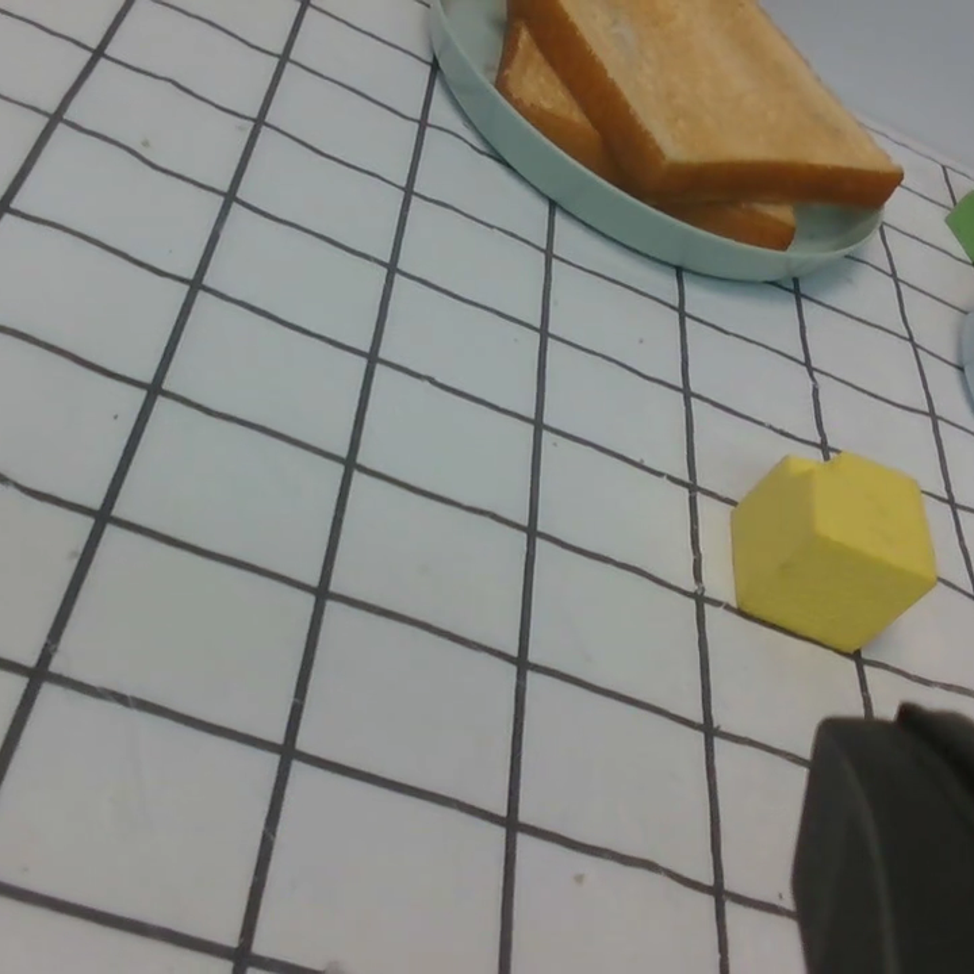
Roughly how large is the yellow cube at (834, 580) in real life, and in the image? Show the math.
True size: about 4.9 cm
Opposite edges: (828, 461), (839, 651)
Size in the image = sqrt((839 - 828)^2 + (651 - 461)^2) = 190 px
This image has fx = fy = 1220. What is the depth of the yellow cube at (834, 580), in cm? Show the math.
Distance from the camera = focal length * true size / size in the image = 1220 * 4.9 / 190 = 31.5 cm
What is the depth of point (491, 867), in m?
0.230
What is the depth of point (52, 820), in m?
0.201
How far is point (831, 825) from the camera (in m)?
0.107
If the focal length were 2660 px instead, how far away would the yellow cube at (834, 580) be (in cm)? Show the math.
Distance from the camera = focal length * true size / size in the image = 2660 * 4.9 / 190 = 68.6 cm
